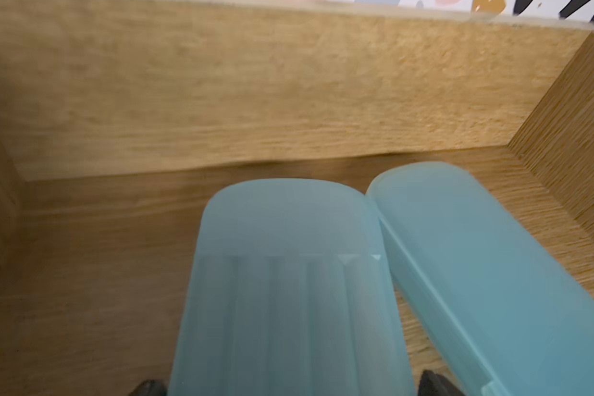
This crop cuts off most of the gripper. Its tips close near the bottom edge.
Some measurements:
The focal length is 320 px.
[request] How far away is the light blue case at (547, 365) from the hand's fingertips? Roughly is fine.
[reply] Around 0.09 m to the light blue case at (547, 365).
